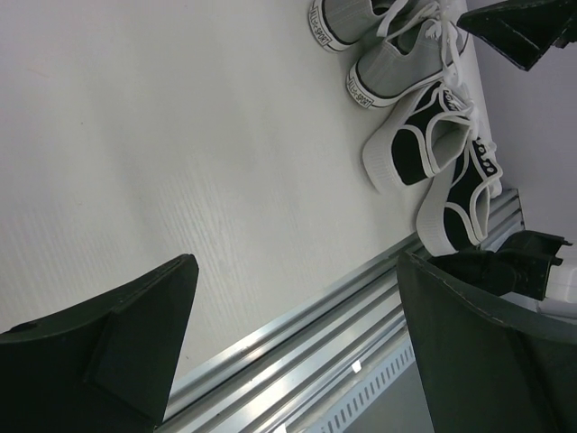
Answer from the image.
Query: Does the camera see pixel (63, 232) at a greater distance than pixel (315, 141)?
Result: Nope
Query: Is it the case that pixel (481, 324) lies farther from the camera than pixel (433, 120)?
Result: Nope
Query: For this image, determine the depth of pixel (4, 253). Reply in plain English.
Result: About 235 millimeters from the camera.
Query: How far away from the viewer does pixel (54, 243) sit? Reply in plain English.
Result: 252 millimeters or so.
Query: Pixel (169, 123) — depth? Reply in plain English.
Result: Maybe 305 millimeters.
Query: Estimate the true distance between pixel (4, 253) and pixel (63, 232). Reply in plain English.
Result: My estimate is 36 millimeters.
